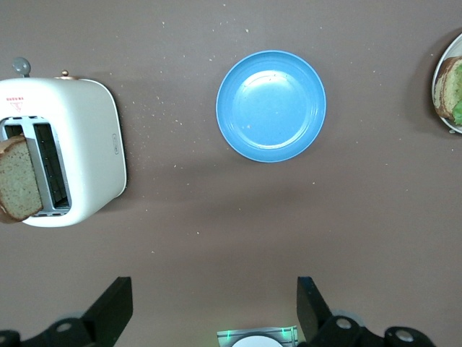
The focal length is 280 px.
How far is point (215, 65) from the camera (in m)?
0.511
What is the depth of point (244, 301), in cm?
65.5
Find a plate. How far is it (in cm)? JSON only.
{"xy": [271, 95], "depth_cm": 51.6}
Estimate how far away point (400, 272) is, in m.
0.624
